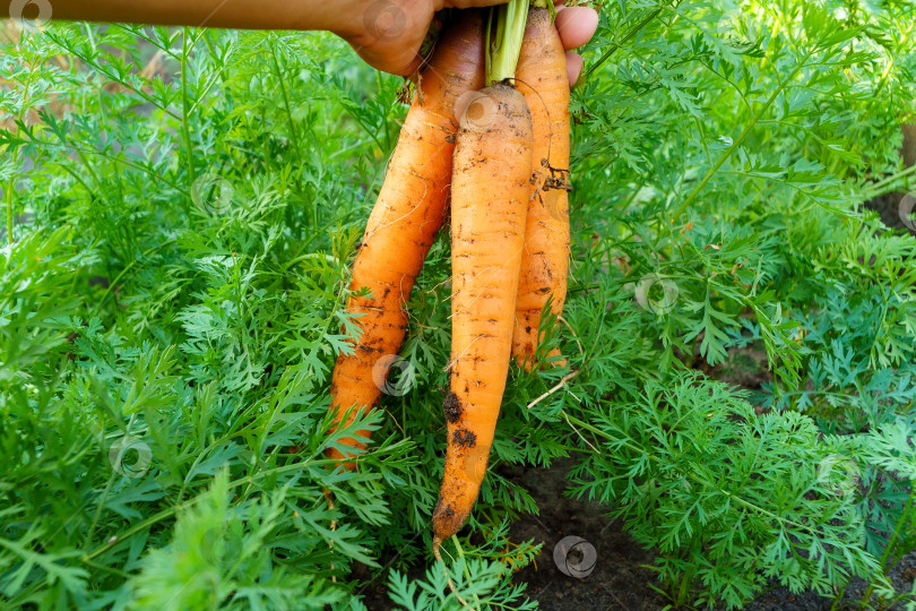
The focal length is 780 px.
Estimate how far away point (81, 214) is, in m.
0.41
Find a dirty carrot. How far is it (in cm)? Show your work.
Pixel: (481, 287)
Endpoints: (437, 552), (501, 84)
Apparent size = √((501 − 437)² + (552 − 84)²) = 472 px
Real size ≈ 20.5 cm
Distance from the camera = focal length × real size / apparent size = 780 × 20.5 / 472 = 33.9 cm
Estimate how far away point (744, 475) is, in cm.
30.9
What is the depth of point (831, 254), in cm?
41.7
